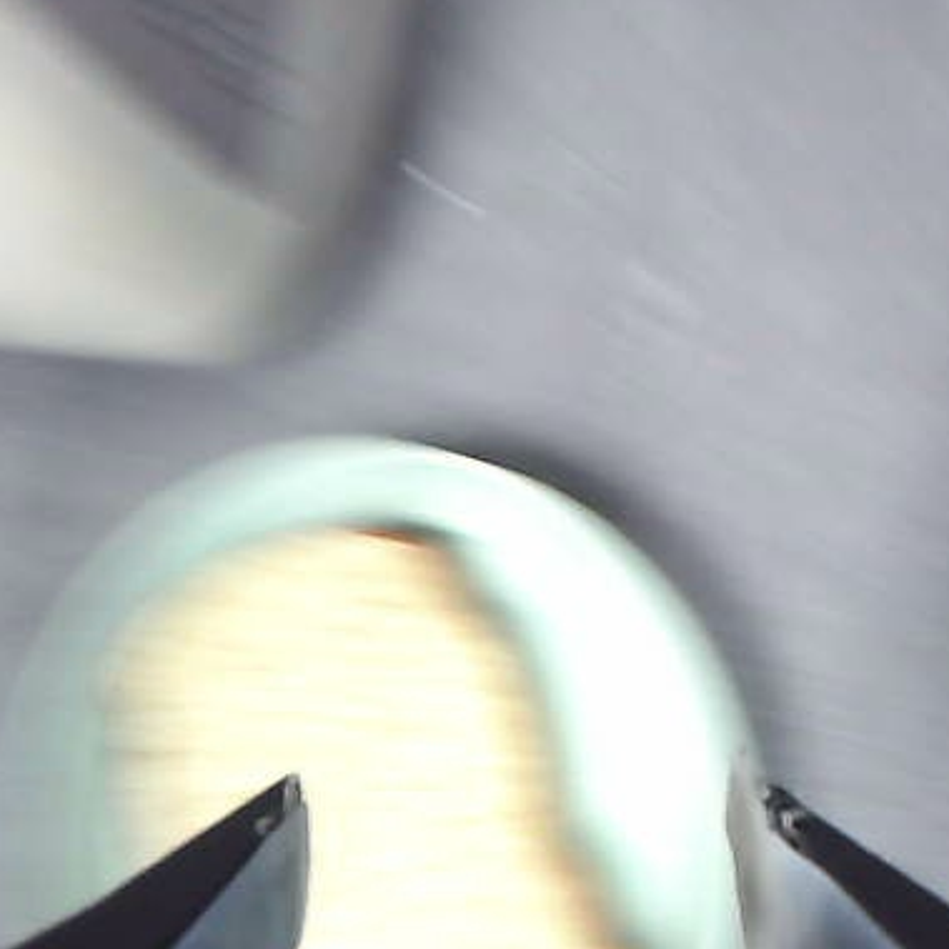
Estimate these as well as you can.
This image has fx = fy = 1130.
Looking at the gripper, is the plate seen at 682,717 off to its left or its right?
Right
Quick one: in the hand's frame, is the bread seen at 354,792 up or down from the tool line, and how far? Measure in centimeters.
8.1 cm down
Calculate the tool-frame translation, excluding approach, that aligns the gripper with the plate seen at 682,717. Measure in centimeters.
3.8 cm to the right, 5.5 cm down
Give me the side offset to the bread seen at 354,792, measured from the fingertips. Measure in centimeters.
4.4 cm to the left
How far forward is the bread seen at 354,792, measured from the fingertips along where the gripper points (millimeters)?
135 mm
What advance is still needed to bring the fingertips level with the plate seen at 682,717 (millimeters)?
126 mm
